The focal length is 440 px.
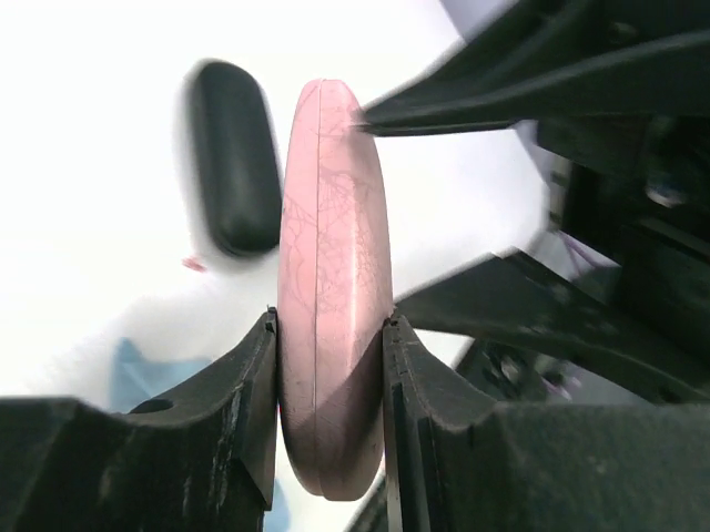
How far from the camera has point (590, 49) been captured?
0.445ft

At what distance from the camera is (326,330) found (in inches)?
4.91

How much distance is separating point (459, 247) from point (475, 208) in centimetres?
7.4

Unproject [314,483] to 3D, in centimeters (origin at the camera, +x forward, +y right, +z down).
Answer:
(12.6, -1.3, 6.2)

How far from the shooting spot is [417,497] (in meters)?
0.070

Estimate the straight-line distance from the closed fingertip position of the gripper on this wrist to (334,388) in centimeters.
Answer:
3.1

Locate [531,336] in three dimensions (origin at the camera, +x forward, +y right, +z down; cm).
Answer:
(17.7, 7.1, 2.7)

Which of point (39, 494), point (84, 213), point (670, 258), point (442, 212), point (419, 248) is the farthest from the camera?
point (442, 212)

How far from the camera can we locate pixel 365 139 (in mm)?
157

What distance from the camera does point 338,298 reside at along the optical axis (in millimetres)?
127

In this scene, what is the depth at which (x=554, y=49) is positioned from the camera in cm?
13.2

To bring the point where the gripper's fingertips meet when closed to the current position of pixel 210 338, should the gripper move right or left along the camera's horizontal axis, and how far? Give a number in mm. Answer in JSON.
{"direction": "left", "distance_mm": 99}

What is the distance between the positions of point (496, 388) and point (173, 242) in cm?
37.0

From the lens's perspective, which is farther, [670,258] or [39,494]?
[670,258]

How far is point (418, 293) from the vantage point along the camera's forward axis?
0.661 feet

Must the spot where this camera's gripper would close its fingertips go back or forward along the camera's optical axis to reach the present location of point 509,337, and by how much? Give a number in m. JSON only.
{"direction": "forward", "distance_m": 0.033}

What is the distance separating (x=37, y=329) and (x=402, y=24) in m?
0.541

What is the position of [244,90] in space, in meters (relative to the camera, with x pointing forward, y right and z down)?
(0.342, -0.090, -0.143)

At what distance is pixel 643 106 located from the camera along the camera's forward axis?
0.366 feet

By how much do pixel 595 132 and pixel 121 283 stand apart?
27.8cm

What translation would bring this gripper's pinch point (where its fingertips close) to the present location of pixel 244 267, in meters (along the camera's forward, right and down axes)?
(0.190, -0.082, -0.022)

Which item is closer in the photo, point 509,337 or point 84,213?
point 509,337

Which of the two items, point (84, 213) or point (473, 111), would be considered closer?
point (473, 111)

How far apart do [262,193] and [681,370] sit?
27.1 centimetres

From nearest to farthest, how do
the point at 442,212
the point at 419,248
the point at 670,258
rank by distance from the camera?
the point at 670,258 < the point at 419,248 < the point at 442,212

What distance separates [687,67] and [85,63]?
352 millimetres

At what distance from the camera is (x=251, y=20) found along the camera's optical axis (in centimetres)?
41.0
